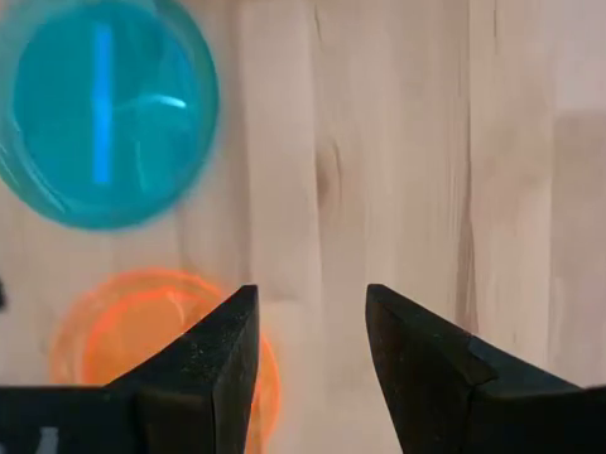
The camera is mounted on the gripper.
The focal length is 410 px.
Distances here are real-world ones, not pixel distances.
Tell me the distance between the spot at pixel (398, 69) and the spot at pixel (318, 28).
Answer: 0.053 m.
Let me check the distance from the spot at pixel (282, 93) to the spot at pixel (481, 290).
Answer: 0.173 m.
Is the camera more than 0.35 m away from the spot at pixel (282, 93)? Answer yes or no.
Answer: No.
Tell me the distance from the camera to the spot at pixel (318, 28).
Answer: 0.243 m.
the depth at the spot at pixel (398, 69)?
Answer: 0.245 m.
